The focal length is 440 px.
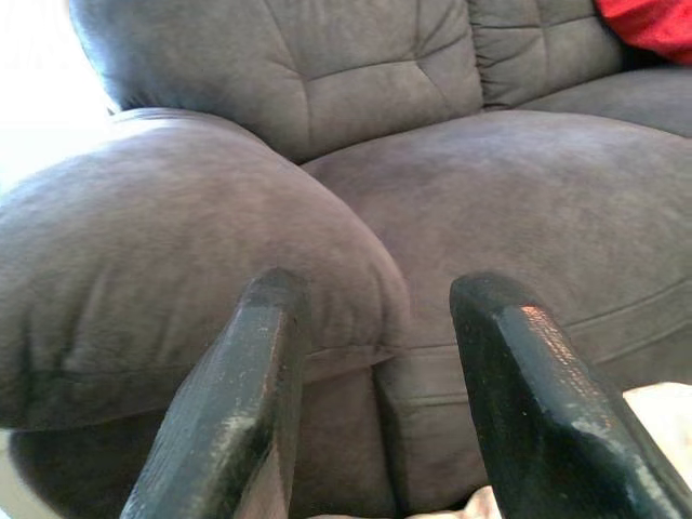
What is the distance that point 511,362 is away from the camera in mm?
65

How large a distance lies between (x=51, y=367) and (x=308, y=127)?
58.4cm

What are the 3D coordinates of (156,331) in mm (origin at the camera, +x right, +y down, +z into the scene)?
(-88, 35, 195)

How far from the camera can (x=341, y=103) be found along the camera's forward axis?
2.366 feet

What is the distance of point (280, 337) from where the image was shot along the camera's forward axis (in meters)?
0.07

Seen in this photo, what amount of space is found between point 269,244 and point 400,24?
68.7 centimetres

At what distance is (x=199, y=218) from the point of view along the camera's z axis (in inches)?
8.62

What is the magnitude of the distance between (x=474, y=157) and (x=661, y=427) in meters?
0.33

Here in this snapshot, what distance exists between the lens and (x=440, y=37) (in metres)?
0.81

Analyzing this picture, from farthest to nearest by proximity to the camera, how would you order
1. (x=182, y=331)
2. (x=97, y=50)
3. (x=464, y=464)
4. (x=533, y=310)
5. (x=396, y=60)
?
1. (x=396, y=60)
2. (x=97, y=50)
3. (x=464, y=464)
4. (x=182, y=331)
5. (x=533, y=310)

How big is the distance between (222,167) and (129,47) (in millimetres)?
486

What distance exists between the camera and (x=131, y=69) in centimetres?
63.5

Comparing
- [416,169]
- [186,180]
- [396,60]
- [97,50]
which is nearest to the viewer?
[186,180]

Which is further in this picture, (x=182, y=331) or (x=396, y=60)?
(x=396, y=60)

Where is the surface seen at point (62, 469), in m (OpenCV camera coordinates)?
(-0.162, 0.121, 0.242)

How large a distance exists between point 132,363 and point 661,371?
445 millimetres

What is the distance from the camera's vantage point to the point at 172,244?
0.676 ft

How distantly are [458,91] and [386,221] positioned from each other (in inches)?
19.65

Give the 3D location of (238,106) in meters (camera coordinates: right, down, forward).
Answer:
(-0.170, -0.228, 0.665)

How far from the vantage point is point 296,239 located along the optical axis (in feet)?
0.77

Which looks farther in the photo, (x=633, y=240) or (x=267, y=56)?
(x=267, y=56)

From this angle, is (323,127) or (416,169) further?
(323,127)

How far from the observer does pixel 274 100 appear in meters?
0.68
